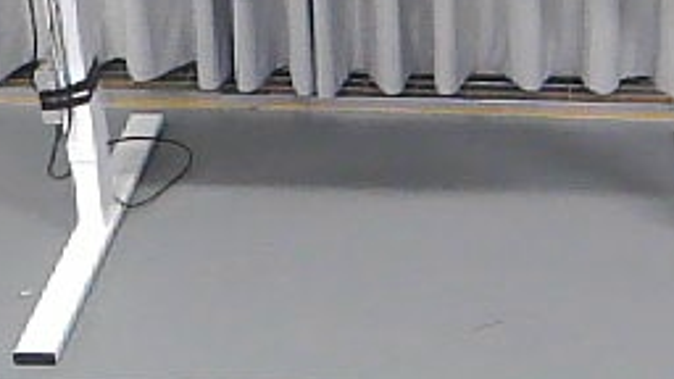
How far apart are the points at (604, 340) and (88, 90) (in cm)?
89.9
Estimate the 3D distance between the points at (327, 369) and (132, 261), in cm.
42.3
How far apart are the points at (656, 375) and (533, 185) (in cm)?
50.2
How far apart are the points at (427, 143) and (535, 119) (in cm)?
24.1
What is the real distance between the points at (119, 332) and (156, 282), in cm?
14.2
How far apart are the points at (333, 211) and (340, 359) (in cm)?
36.4
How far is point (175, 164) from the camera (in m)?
2.373
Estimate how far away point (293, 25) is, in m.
2.518
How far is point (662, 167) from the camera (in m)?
2.378
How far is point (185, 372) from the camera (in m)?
1.960
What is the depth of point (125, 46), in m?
2.623
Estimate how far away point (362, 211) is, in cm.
220.2
